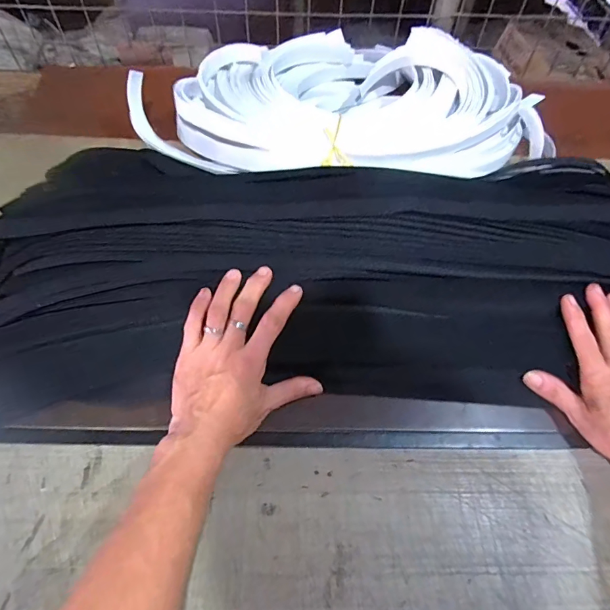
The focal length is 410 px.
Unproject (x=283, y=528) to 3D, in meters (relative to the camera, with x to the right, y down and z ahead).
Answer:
(-0.019, 0.197, 0.364)

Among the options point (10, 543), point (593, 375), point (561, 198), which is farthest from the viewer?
point (561, 198)

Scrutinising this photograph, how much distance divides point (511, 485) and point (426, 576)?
119 mm

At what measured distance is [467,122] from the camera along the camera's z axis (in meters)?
0.616

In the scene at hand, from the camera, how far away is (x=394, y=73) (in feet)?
2.432

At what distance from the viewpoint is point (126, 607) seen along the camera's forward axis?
0.240 meters

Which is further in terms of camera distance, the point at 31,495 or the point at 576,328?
the point at 576,328

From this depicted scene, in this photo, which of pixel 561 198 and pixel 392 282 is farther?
pixel 561 198

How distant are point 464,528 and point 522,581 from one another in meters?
0.058

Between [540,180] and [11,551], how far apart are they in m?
0.684

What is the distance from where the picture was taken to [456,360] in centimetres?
43.7

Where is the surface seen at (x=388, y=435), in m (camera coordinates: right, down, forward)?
(0.084, 0.132, 0.418)

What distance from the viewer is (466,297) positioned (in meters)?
0.443

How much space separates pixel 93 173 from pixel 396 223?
0.370 meters

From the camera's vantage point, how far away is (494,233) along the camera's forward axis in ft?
1.492

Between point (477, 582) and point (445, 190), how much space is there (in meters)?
0.387

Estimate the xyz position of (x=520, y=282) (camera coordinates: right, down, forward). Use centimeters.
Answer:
(22.8, -2.3, 43.8)

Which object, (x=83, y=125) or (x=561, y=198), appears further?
(x=83, y=125)

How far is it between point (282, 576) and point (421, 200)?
0.392 metres

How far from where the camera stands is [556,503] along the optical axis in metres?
0.387

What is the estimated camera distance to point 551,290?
43.5 centimetres

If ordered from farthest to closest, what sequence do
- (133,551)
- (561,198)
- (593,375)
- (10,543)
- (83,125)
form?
1. (83,125)
2. (561,198)
3. (593,375)
4. (10,543)
5. (133,551)

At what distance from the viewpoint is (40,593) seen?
332mm
